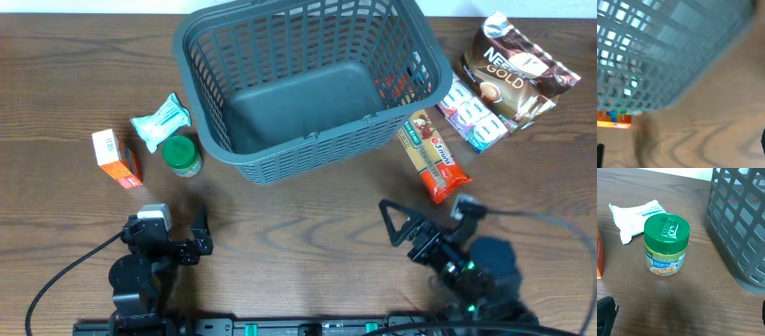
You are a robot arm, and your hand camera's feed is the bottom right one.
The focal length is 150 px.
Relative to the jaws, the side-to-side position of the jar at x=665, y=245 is 3.0 centimetres to the left.
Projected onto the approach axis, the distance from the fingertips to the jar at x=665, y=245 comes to 11.2 centimetres.
